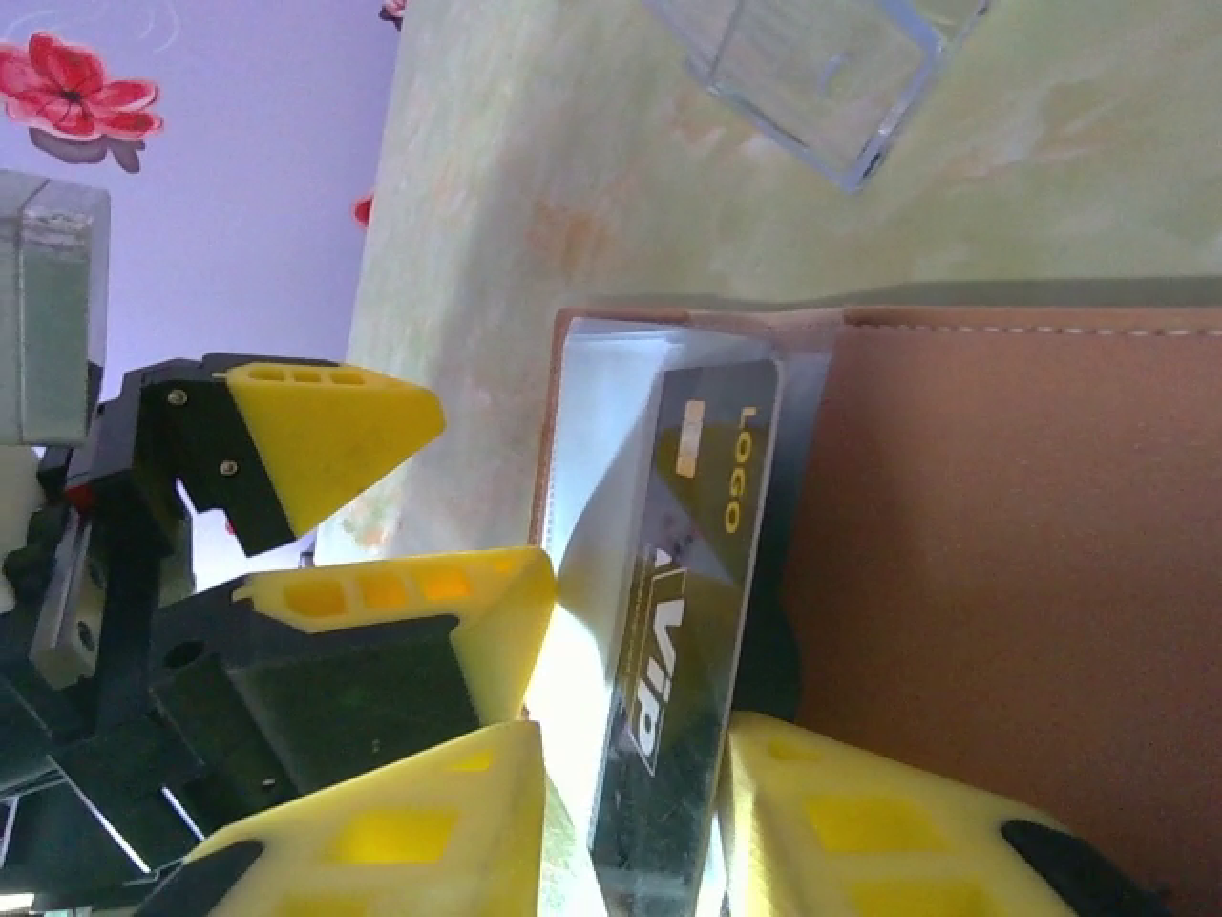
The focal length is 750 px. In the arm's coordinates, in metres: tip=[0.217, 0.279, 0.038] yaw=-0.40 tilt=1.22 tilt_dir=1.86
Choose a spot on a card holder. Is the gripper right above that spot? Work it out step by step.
Card holder: pixel (955, 575)
Where the gripper would land: (674, 750)
Offset right in the picture ≈ 0.029 m
Offset up in the picture ≈ 0.019 m
Picture right, in the arm's axes = (cos(yaw), sin(yaw)) = (cos(-0.40), sin(-0.40)) = (0.921, -0.389)
Picture up, in the arm's axes = (-sin(yaw), cos(yaw)) = (0.389, 0.921)
Move = offset right × picture right + offset up × picture up = 0.029 × (0.921, -0.389) + 0.019 × (0.389, 0.921) = (0.034, 0.006) m
New position = tip + move = (0.217, 0.279) + (0.034, 0.006) = (0.251, 0.285) m
Length of the move = √(0.034² + 0.006²) = 0.035 m
Lined up (within 0.02 m)? 0.035 ≥ 0.02, so no
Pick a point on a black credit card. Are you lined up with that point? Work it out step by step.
Black credit card: pixel (688, 575)
Where the gripper would land: (674, 750)
Offset right in the picture ≈ 0.008 m
Offset up in the picture ≈ 0.021 m
Picture right, in the arm's axes = (cos(yaw), sin(yaw)) = (cos(-0.40), sin(-0.40)) = (0.921, -0.389)
Picture up, in the arm's axes = (-sin(yaw), cos(yaw)) = (0.389, 0.921)
Move = offset right × picture right + offset up × picture up = 0.008 × (0.921, -0.389) + 0.021 × (0.389, 0.921) = (0.016, 0.016) m
New position = tip + move = (0.217, 0.279) + (0.016, 0.016) = (0.233, 0.295) m
Length of the move = √(0.016² + 0.016²) = 0.023 m
Lined up (within 0.02 m)? 0.023 ≥ 0.02, so no
